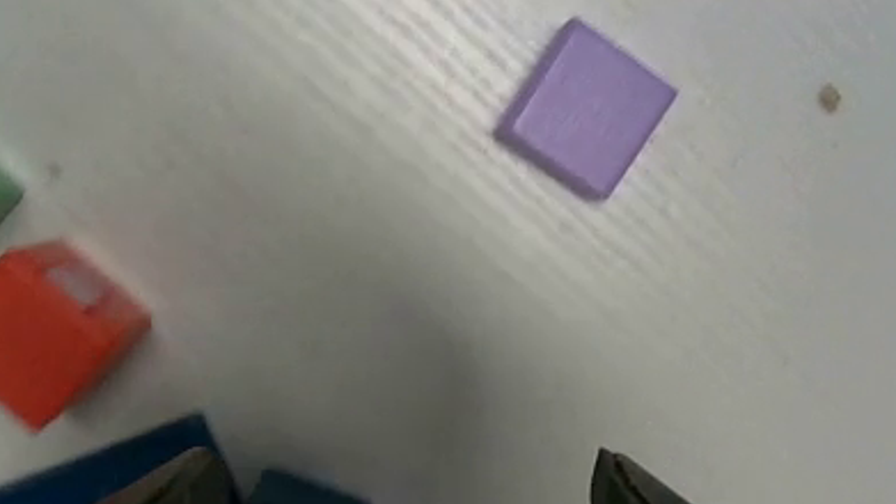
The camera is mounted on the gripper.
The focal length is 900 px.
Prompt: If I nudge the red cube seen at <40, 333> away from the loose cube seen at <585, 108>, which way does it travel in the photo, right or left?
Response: Left

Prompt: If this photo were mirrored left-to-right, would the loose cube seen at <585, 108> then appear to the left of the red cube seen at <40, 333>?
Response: Yes

